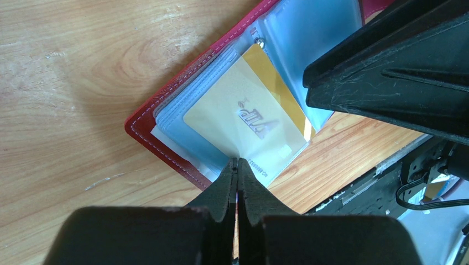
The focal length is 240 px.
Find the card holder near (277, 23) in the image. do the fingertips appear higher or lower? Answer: lower
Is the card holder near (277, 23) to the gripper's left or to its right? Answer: right
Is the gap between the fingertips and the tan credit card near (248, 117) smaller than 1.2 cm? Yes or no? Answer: no
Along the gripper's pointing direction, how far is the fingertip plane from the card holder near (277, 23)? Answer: around 4.6 cm
